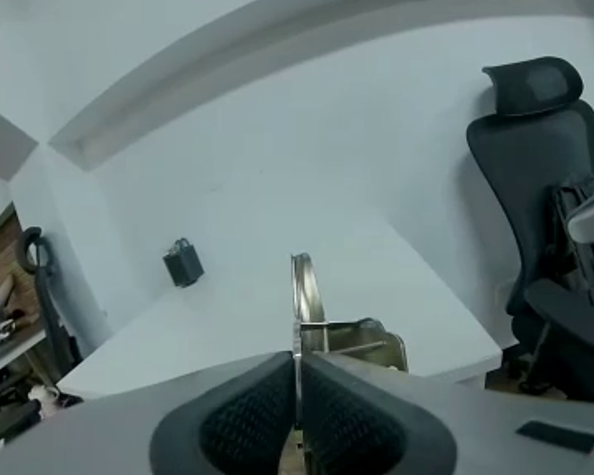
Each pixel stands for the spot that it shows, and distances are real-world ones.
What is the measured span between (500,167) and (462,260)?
14.75 inches

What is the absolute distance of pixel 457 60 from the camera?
662mm

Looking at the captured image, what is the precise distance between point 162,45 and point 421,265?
0.976 m

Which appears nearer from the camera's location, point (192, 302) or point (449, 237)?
point (192, 302)

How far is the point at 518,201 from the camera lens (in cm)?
59.2

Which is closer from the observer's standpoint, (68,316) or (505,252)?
(505,252)

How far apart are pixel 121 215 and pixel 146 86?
57.6 centimetres

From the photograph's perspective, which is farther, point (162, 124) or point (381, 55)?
point (162, 124)

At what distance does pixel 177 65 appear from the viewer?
2.472ft

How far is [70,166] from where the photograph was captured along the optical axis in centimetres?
88.3

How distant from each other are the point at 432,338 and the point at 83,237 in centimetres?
127.0

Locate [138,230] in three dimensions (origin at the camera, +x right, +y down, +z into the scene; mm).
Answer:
(-712, -28, 1009)

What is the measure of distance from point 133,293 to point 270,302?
0.878m

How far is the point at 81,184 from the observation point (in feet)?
3.047

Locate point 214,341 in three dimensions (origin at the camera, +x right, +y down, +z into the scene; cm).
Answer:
(-16.6, 21.1, 46.9)

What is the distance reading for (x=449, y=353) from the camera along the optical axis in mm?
259

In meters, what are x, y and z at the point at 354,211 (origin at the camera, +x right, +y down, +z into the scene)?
(0.201, -0.092, 0.853)

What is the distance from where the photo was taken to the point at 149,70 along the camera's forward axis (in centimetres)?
70.5

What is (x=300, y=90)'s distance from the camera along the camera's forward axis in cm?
77.1

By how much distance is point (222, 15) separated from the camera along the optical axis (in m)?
0.582

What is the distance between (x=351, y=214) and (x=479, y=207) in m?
0.469

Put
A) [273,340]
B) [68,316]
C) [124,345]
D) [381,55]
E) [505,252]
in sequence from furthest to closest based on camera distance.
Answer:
[68,316] → [505,252] → [381,55] → [124,345] → [273,340]

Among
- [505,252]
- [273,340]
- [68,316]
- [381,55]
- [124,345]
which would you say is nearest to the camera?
[273,340]
